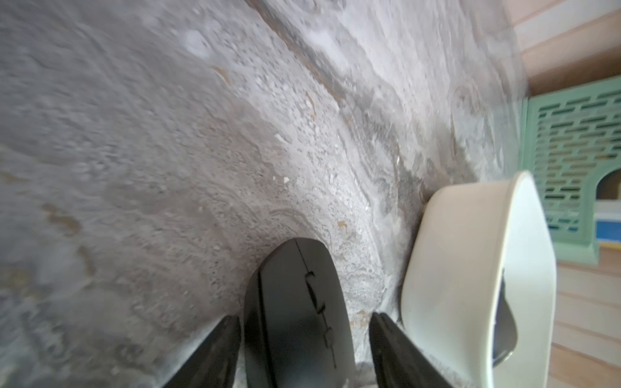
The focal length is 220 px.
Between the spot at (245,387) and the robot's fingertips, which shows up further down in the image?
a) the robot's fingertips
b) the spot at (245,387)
b)
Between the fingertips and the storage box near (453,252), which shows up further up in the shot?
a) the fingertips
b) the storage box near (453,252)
b)
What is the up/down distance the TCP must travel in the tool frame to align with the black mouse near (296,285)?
up: 0.010 m
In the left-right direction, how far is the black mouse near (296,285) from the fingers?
left: 0.004 m
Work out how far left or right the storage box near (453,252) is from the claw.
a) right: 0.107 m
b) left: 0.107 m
a)
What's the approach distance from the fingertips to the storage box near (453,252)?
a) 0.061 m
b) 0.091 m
a)
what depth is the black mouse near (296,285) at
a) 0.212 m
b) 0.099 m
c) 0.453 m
b)
